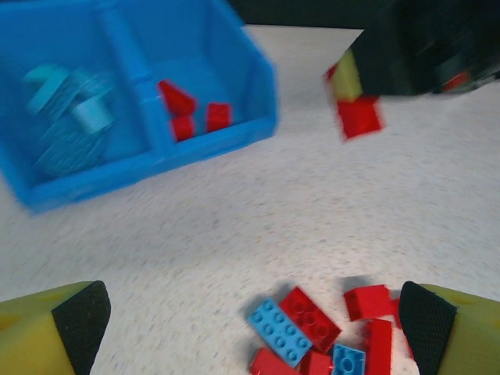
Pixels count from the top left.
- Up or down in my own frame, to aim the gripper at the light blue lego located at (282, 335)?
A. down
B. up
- A. down
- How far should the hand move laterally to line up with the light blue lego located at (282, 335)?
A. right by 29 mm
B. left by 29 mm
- A. right by 29 mm
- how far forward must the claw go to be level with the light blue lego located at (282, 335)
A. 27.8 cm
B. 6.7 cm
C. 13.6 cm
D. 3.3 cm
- C. 13.6 cm
